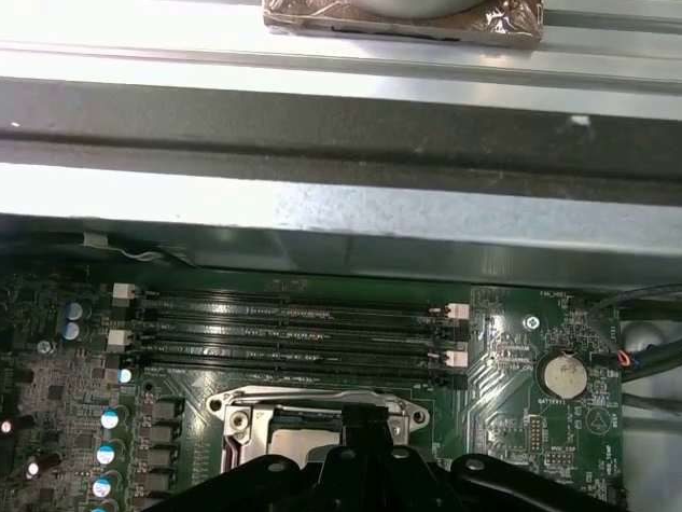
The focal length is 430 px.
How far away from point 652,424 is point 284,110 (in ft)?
0.815

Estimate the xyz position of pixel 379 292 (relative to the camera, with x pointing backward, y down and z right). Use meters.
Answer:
(-0.203, 0.017, 0.018)

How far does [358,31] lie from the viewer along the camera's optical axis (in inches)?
9.73

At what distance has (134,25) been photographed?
0.807ft

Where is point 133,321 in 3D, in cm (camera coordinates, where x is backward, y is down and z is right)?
(-18.8, 2.9, -9.2)

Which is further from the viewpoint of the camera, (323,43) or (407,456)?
(323,43)

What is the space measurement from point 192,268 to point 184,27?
0.483ft

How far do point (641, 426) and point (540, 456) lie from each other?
6.1 centimetres

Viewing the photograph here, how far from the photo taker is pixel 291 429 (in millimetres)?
188

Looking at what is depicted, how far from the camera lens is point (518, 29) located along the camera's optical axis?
9.49 inches

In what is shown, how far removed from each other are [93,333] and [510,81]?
25.9 centimetres

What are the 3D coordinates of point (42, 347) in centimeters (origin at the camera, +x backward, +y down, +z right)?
(-19.5, 4.3, -13.9)

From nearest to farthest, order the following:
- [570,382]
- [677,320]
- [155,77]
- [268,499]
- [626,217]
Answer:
[626,217] → [268,499] → [570,382] → [677,320] → [155,77]

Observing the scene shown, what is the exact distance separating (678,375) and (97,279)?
294mm

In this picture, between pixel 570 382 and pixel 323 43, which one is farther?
pixel 323 43

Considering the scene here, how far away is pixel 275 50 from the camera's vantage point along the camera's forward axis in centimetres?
24.5

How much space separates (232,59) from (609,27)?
22.3 cm

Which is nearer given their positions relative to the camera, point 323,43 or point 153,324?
point 153,324

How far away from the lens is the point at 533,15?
0.242 metres

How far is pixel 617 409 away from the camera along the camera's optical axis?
19.9cm

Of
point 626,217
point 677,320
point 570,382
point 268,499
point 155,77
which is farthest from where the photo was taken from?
point 155,77

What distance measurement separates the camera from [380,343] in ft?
0.652

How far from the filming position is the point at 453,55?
24.7 centimetres
